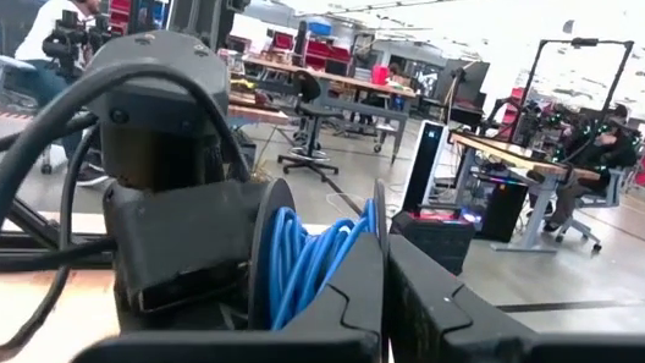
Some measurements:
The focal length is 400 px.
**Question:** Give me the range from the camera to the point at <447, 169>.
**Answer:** 3.939 meters.

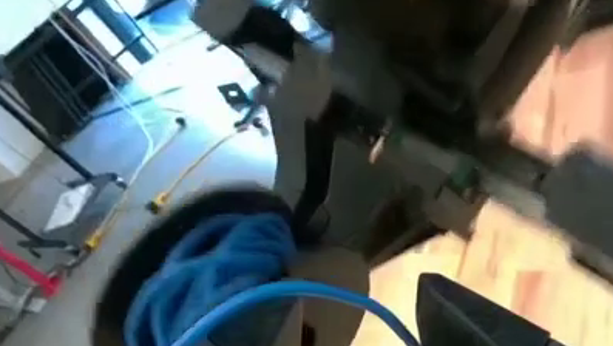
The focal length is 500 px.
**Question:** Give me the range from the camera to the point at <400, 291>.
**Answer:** 0.400 meters.

